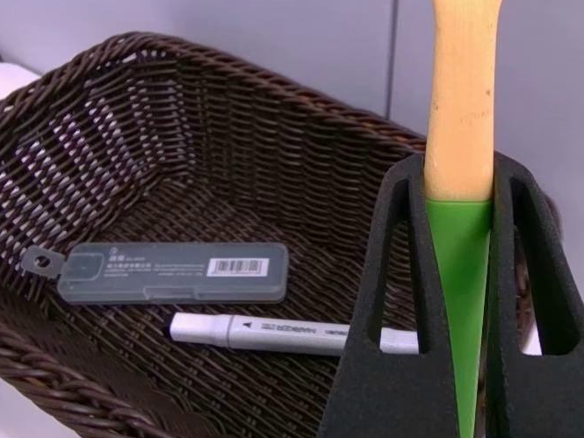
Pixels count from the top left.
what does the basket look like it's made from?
it looks like dark brown woven wicker or a plastic imitation of it.
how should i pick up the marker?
grip it across the middle of its barrel and lift it straight up so it doesn't roll.
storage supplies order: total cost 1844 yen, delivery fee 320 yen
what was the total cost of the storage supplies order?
the total cost was 1844 yen.
Depth reading at the white marker at column 274, row 334, in centimeters?
32.1
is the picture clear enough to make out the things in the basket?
yes, reasonably clear
